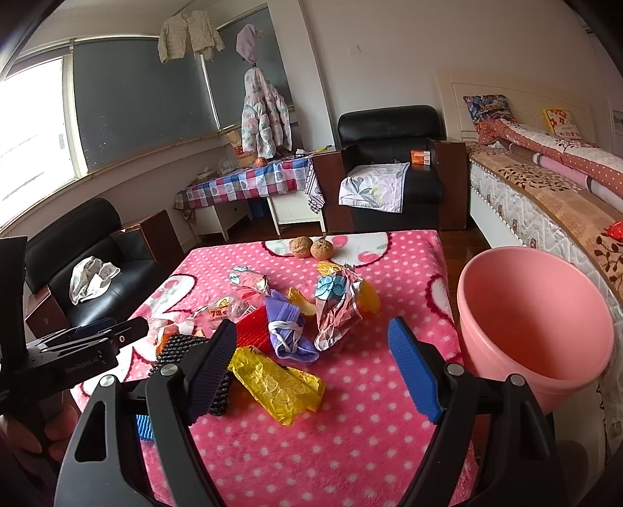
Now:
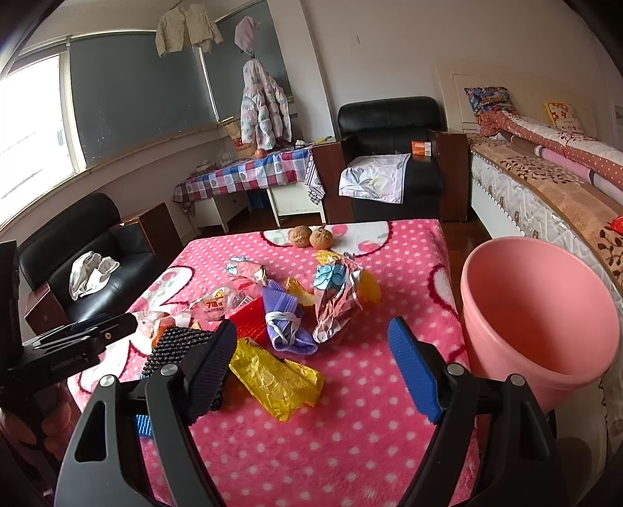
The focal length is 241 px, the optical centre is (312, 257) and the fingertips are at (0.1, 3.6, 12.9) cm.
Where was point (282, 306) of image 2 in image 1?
[284, 315]
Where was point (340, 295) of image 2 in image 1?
[341, 305]
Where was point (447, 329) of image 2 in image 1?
[444, 337]
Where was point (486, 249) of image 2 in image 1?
[482, 259]
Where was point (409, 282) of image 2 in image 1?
[407, 293]
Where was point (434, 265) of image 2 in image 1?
[432, 276]
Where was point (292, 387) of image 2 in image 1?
[295, 393]
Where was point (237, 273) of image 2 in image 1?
[240, 283]
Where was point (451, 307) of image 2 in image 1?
[447, 316]
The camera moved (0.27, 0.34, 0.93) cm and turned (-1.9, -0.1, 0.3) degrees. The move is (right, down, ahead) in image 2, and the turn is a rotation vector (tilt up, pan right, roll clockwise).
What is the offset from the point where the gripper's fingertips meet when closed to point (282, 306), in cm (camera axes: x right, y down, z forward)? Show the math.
Match in image 1: (284, 315)
Lens distortion: small
With the camera's turn undone = (284, 315) rotated by (1.9, 0.1, -0.3) degrees = (285, 307)
Shift in x = 285 − 282 = 3 px, too small to triangulate
Depth by eye ≈ 23.9 cm
Right of the camera ≈ -3.1 cm
Down from the camera ≈ 5.0 cm
From the fingertips = (right, down, depth) − fingertips = (-3.1, 5.0, 23.9) − (0.1, 3.6, 12.9) = (-3.2, 1.4, 11.0) cm
If I closed now, would that point be between the fingertips? no
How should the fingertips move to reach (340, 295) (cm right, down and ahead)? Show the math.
Match in image 1: (341, 305)
Lens distortion: small
With the camera's turn undone = (341, 305) rotated by (1.9, 0.1, -0.3) degrees = (341, 297)
Shift in y = 297 − 295 = 2 px, too small to triangulate
Depth by eye ≈ 21.9 cm
Right of the camera = (x − centre x) × depth ÷ focal length = (340 − 312) × 21.9 ÷ 241 = 2.5 cm
Down from the camera = (y − centre y) × depth ÷ focal length = (295 − 257) × 21.9 ÷ 241 = 3.5 cm
From the fingertips = (right, down, depth) − fingertips = (2.5, 3.5, 21.9) − (0.1, 3.6, 12.9) = (2.4, -0.1, 9.0) cm
If I closed now, would that point be between the fingertips? no
